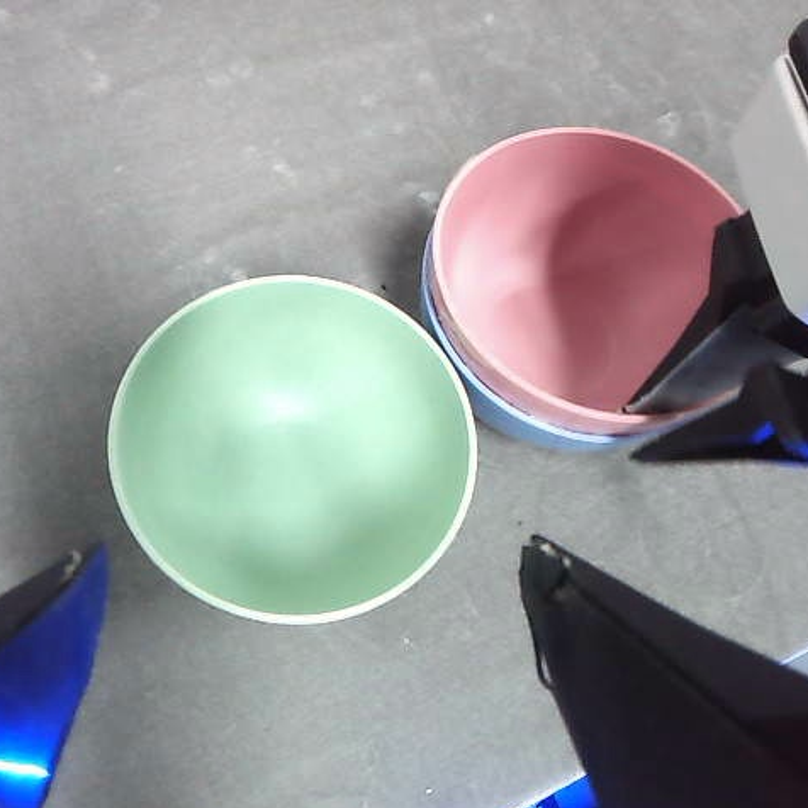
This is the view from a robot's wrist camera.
[INFO] left/right shift for the blue bowl at [508, 416]: Right by 85 mm
[INFO] the green bowl at [289, 452] distance along gripper axis: 247 mm
[INFO] the blue bowl at [508, 416] z-depth: 343 mm
[INFO] left or right the green bowl at [289, 452]: Left
